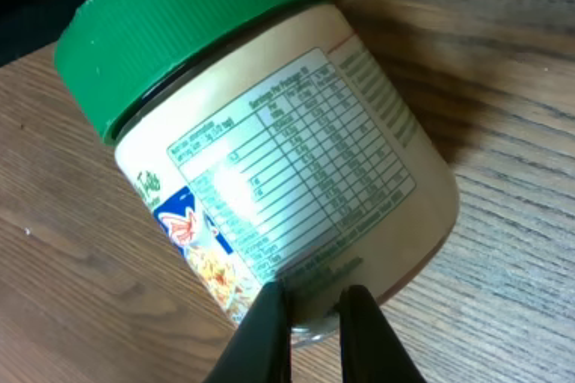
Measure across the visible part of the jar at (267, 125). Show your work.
Actual size ≈ 6.0 cm
Opposite edges: (150, 207), (371, 54)
Size in the image = √((371 − 150)² + (207 − 54)²) = 269 px
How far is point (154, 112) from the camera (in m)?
0.098
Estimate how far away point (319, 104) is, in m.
0.101
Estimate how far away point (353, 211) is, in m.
0.101
